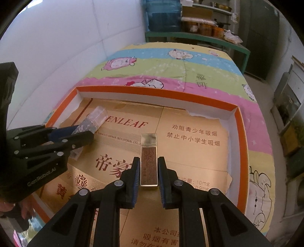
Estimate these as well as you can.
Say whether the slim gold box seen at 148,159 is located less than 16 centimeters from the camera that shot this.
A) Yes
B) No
A
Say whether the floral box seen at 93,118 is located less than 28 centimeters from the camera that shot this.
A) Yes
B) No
A
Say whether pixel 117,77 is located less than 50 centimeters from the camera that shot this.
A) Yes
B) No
A
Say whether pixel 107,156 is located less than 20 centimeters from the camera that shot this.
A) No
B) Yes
B
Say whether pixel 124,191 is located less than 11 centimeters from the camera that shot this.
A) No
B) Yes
B
